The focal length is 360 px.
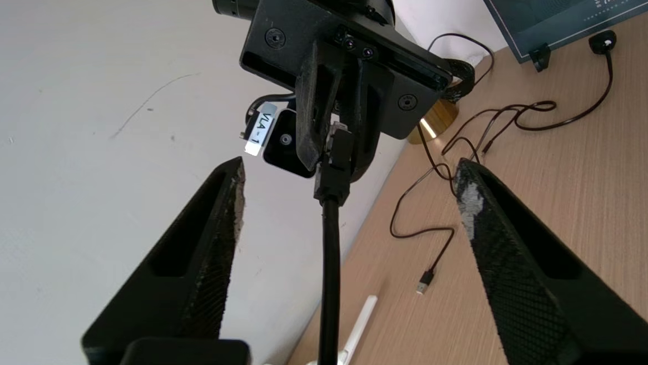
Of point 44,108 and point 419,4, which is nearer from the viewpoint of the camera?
point 44,108

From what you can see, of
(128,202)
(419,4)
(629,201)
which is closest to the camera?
(629,201)

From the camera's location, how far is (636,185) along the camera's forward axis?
35.4 cm

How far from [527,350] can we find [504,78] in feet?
2.31

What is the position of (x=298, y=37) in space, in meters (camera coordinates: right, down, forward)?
(-0.013, -0.071, 0.178)

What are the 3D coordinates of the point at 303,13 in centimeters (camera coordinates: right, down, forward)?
(-1.0, -7.9, 16.9)

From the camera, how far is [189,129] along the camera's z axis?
494 millimetres

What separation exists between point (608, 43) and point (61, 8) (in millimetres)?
722

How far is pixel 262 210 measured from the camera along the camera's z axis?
0.54 m

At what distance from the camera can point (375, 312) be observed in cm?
48.5

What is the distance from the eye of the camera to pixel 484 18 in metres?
0.71

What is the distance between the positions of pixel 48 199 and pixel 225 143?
0.22 metres

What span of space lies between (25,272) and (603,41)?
2.564ft

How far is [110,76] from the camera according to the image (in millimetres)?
443

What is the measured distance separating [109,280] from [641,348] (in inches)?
18.08

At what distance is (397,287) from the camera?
1.606 ft

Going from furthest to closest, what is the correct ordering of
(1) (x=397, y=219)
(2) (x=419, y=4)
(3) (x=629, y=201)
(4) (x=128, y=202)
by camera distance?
(2) (x=419, y=4), (1) (x=397, y=219), (4) (x=128, y=202), (3) (x=629, y=201)

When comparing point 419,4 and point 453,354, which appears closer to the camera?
point 453,354

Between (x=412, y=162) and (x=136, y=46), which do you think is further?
(x=412, y=162)

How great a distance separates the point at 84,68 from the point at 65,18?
61 mm

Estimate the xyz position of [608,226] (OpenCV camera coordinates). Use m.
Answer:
(0.272, 0.042, 0.345)

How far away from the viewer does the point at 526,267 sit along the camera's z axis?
67 mm

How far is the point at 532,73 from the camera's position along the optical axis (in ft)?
2.02
